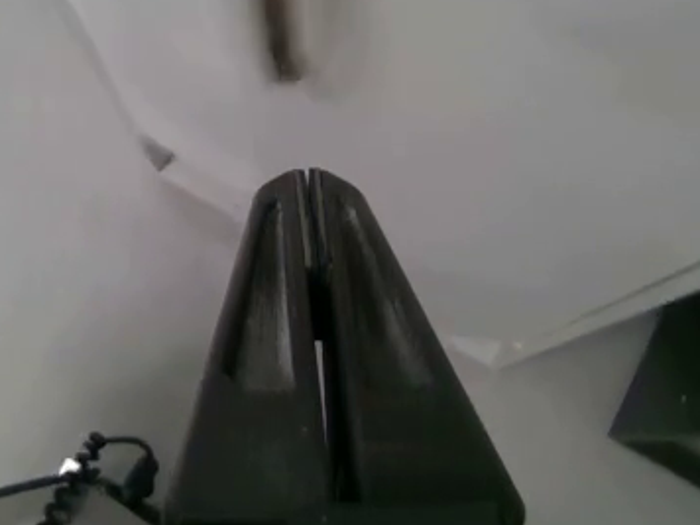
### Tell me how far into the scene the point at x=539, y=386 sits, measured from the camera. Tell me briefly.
About 83.3 centimetres from the camera.

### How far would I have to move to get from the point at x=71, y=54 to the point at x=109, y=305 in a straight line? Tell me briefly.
About 42.0 centimetres, straight-line.

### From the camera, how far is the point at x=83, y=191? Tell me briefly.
It's roughly 88.9 centimetres from the lens.

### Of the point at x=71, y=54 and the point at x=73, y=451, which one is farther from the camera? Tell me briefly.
That would be the point at x=71, y=54.

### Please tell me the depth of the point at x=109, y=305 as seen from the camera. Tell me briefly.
84.0 centimetres or so.

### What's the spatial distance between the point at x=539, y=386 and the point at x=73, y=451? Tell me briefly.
Roughly 59.9 centimetres in a straight line.

